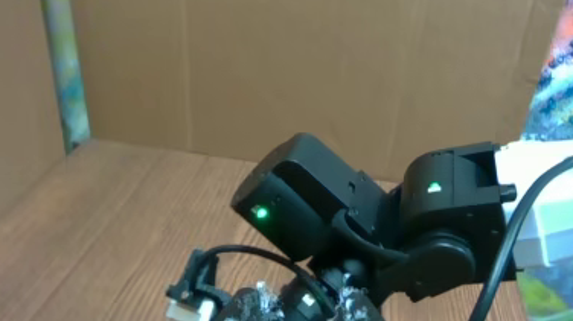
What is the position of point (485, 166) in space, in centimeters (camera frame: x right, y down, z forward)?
(12.4, 0.4, 30.4)

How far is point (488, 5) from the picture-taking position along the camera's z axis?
0.734 m

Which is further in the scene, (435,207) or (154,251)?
(154,251)

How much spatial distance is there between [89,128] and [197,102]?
25.0cm

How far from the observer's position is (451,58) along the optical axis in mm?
789

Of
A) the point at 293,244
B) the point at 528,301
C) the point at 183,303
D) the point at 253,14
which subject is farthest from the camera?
the point at 528,301

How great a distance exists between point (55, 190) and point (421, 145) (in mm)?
641

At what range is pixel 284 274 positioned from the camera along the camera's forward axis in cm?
72.1

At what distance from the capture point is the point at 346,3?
77.9 centimetres

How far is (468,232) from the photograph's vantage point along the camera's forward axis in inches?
10.93

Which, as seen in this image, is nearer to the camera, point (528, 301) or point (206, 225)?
point (206, 225)

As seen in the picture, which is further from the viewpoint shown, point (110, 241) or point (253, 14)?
point (253, 14)

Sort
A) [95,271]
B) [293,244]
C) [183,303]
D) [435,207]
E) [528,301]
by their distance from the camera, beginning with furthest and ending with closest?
[528,301] → [95,271] → [183,303] → [293,244] → [435,207]

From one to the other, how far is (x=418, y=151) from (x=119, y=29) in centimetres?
57.8

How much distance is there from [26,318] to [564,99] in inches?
34.05

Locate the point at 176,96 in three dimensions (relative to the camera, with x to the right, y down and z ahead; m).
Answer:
(-0.206, -0.120, 0.933)

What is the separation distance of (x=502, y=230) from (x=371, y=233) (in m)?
0.075

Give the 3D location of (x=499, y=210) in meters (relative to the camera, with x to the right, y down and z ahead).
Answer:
(0.117, 0.028, 0.268)

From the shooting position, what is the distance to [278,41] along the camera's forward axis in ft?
2.737

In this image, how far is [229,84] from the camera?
2.939ft

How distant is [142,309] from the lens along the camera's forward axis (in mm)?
659

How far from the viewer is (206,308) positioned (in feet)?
1.171

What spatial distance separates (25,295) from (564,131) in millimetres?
873
